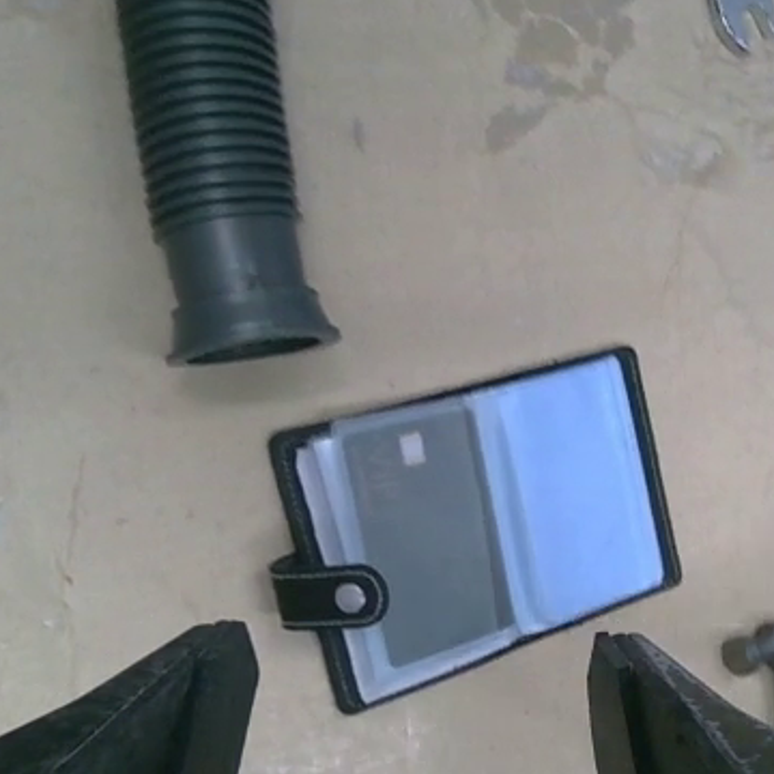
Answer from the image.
Prompt: How wide is the card holder, for grasping purposes?
Response: 10.1 cm

Prompt: What's the depth of the card holder in this frame?
Response: Maybe 34.7 cm.

